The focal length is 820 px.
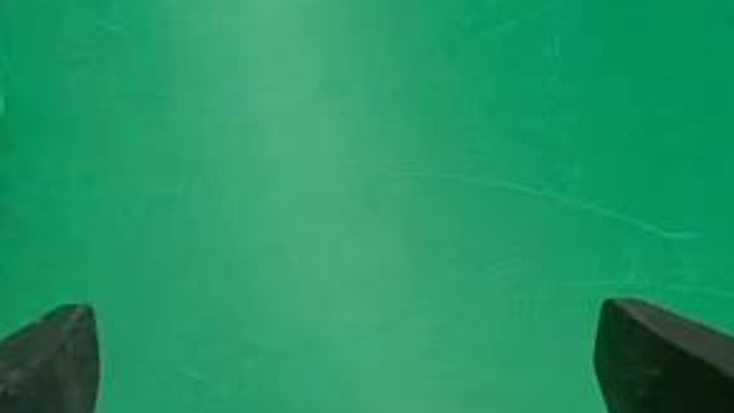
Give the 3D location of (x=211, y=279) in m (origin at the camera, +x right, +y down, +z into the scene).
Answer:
(-0.069, 0.032, 0.356)

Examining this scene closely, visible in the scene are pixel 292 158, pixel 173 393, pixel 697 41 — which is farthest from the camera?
pixel 697 41

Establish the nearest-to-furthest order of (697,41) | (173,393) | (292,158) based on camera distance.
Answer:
(173,393), (292,158), (697,41)

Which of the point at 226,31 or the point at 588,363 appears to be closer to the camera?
the point at 588,363

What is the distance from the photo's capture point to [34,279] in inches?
13.72

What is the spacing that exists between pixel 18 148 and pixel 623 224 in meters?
0.278

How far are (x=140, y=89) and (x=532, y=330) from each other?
0.688 ft

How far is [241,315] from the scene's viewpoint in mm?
352

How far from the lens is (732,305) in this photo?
1.226 ft

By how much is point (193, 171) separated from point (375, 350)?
0.115 m

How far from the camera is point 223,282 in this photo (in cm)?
35.7

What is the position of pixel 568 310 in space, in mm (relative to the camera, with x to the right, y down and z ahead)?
(85, 45, 367)

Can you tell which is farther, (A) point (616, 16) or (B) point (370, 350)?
(A) point (616, 16)

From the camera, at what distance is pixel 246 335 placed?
35.0cm

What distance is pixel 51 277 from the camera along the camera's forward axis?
35.0cm

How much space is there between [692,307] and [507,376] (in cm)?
8.7

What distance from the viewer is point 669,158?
15.53 inches

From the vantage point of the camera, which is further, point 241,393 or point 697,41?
point 697,41

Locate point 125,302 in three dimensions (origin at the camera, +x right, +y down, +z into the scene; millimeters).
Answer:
(-106, 42, 349)

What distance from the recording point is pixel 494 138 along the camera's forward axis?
39.0 centimetres

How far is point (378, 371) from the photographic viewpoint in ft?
1.149

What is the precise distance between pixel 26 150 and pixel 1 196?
0.025 m

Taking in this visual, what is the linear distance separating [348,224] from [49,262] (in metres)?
0.135
